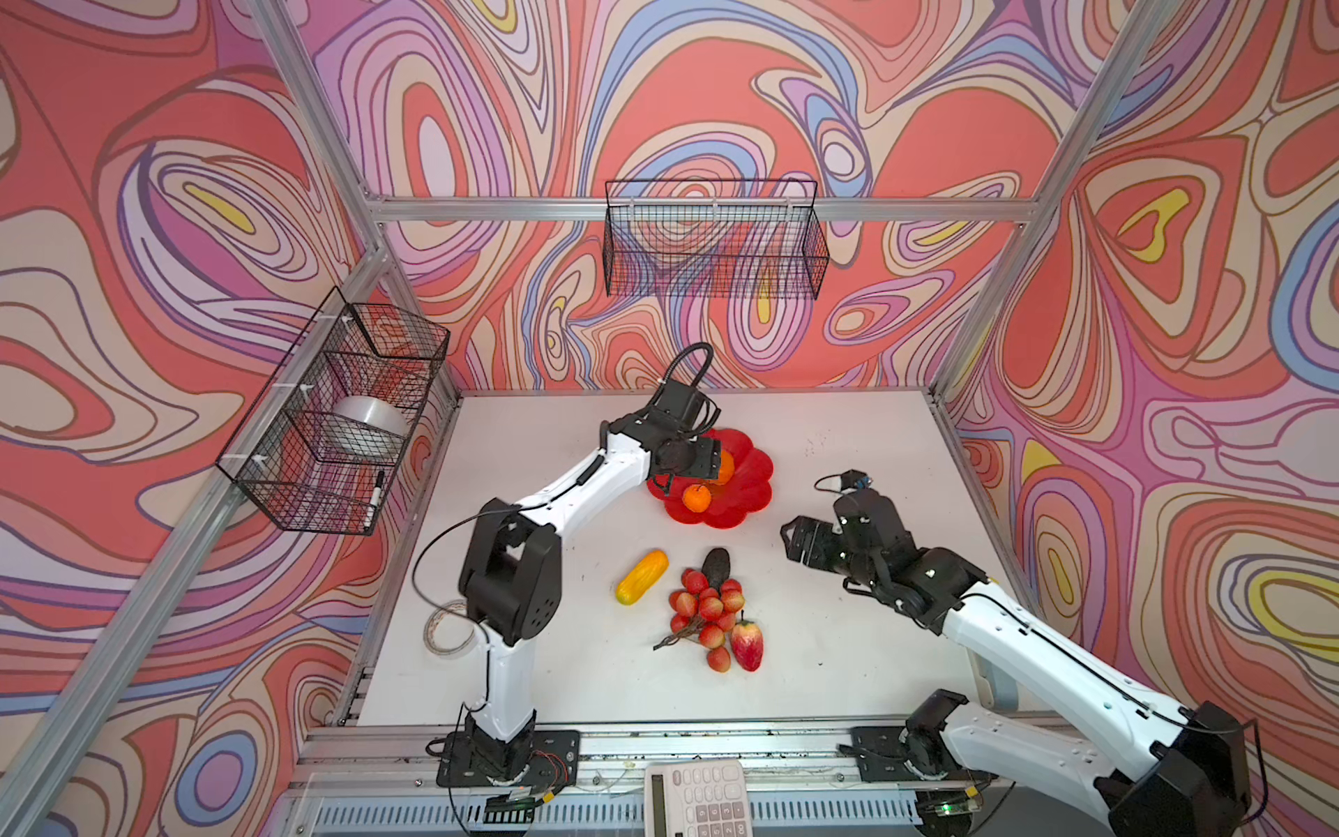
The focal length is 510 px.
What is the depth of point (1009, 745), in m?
0.564
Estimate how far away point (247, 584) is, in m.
0.672
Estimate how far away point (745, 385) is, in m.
1.274
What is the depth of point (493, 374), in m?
1.240
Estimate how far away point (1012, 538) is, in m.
1.027
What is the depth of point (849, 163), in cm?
89.9
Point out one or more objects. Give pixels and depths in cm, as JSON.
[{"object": "dark fake avocado", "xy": [716, 566], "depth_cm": 90.6}, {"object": "red fake strawberry", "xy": [747, 639], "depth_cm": 82.0}, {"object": "white calculator", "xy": [678, 794], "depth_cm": 69.7}, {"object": "silver tape roll in basket", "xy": [360, 427], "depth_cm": 71.4}, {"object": "aluminium frame back crossbar", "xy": [376, 208], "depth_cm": 90.7}, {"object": "aluminium frame rail", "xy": [268, 411], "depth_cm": 68.7}]
